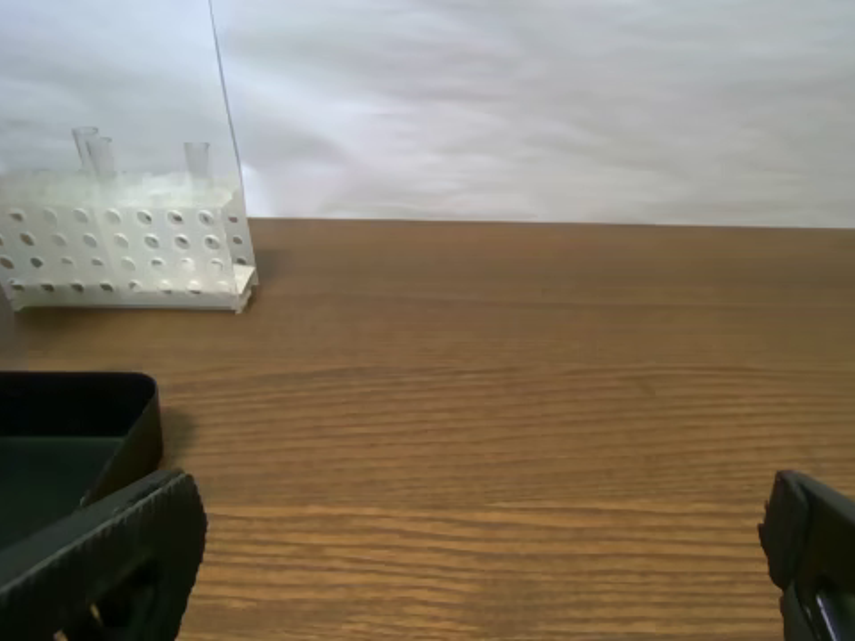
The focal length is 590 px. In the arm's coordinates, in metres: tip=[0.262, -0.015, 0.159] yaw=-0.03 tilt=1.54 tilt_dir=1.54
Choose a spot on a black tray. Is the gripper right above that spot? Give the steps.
Black tray: at (34, 442)
Spot straight below the gripper: below the picture
Offset right in the picture ≈ -0.254 m
Offset up in the picture ≈ 0.177 m
Picture right, in the arm's axes = (cos(yaw), sin(yaw)) = (cos(-0.03), sin(-0.03)) = (1.000, -0.030)
Picture up, in the arm's axes = (-sin(yaw), cos(yaw)) = (0.030, 1.000)
Move = offset right × picture right + offset up × picture up = -0.254 × (1.000, -0.030) + 0.177 × (0.030, 1.000) = (-0.249, 0.185) m
Target = tip + move = (0.262, -0.015) + (-0.249, 0.185) = (0.013, 0.170) m
Length of the move = √((-0.249)² + 0.185²) = 0.310 m
Lined up (within 0.02 m)? 0.310 ≥ 0.02, so no
